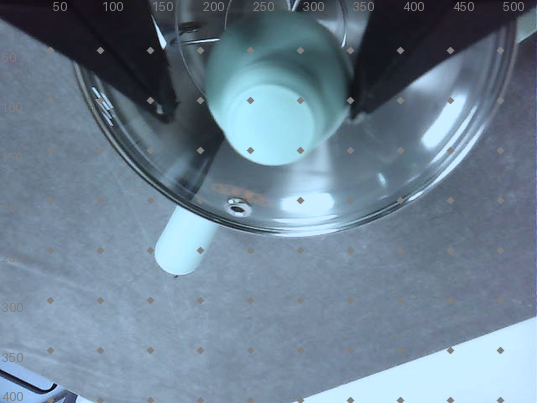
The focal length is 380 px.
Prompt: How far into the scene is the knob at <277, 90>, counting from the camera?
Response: 10.6 centimeters

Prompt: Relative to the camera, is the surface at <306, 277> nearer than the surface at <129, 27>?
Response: no

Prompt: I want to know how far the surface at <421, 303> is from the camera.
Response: 42.0 centimeters

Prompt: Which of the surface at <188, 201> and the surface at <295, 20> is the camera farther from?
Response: the surface at <188, 201>

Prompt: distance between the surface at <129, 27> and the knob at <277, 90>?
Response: 4.0 centimeters

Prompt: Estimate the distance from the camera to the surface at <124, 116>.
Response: 16.5 centimeters

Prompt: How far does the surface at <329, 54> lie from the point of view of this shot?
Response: 11.5 centimeters

